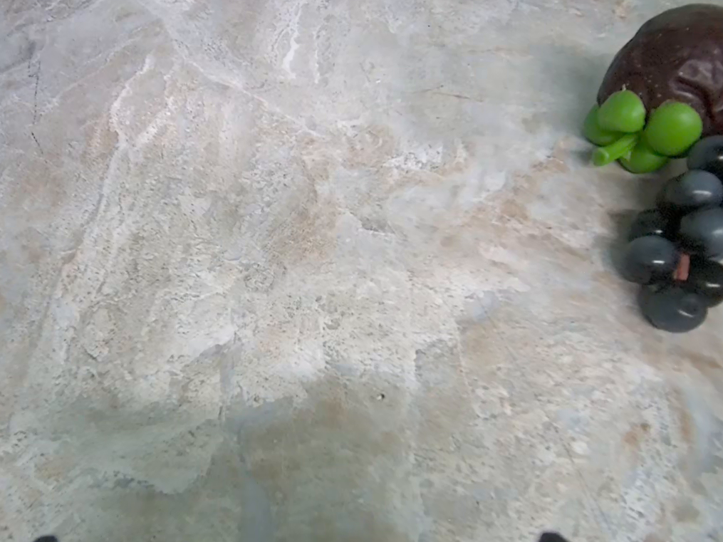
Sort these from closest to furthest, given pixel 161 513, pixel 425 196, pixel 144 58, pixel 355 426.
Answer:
pixel 161 513, pixel 355 426, pixel 425 196, pixel 144 58

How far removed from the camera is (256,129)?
24.1 cm

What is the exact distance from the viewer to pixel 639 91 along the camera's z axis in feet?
0.768

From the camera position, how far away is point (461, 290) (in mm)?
206

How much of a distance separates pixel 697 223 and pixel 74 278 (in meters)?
0.245

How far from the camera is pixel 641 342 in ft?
0.676

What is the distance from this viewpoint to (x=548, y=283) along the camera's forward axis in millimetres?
215

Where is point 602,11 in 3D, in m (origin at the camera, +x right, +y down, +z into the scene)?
(0.156, -0.161, 0.347)

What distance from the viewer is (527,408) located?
18.2cm

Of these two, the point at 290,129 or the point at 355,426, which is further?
the point at 290,129

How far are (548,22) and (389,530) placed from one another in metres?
0.306

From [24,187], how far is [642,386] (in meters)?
0.269

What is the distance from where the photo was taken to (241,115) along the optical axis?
24.5cm

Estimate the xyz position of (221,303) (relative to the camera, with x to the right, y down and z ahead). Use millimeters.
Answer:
(-57, 12, 186)

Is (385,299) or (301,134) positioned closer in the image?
(385,299)

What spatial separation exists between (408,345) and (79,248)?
14.1 centimetres

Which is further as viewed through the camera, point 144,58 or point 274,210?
point 144,58

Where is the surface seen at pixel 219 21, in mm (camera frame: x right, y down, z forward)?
(-89, -144, 289)

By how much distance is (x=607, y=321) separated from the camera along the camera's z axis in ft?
0.685

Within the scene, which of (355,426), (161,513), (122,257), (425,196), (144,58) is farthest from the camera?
(144,58)

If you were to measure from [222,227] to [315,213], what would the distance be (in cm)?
4.2

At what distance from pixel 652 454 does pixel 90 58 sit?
0.316m

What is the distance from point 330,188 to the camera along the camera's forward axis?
227mm
